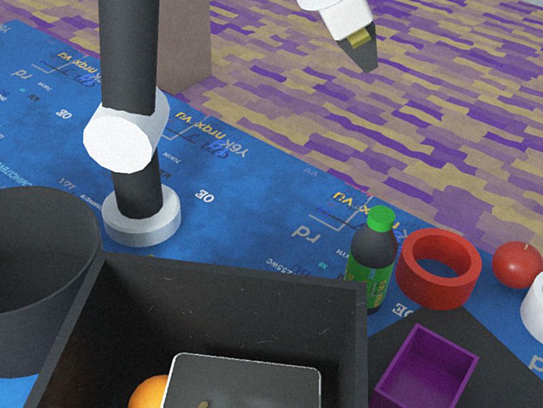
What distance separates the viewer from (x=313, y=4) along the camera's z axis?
0.531m

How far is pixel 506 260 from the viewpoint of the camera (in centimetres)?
72.3

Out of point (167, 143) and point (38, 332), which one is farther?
point (167, 143)

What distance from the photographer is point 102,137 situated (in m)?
0.662

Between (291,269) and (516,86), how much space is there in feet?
6.968

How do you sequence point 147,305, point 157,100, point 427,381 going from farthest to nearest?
point 157,100 > point 427,381 > point 147,305

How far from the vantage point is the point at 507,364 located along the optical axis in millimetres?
662

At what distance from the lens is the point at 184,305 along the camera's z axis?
0.566 m

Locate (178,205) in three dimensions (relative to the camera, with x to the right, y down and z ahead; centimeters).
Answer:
(-13.4, 0.1, 79.6)

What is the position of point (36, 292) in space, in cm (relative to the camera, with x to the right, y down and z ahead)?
(-29.8, 11.2, 70.7)

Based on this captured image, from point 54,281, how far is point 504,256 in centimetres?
58.6

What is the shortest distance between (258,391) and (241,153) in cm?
49.2

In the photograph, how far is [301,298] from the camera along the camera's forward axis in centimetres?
53.6

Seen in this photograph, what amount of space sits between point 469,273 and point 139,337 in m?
0.410

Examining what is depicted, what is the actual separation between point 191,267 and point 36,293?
287 mm

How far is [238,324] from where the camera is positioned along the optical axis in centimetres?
57.6

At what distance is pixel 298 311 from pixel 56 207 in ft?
1.155

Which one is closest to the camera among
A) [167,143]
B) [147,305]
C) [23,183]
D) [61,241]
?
[147,305]

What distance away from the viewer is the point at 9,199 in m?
0.693

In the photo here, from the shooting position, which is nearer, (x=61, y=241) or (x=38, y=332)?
(x=38, y=332)

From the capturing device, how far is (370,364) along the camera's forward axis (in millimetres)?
654

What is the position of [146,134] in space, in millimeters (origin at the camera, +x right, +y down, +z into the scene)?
(-147, -82, 654)
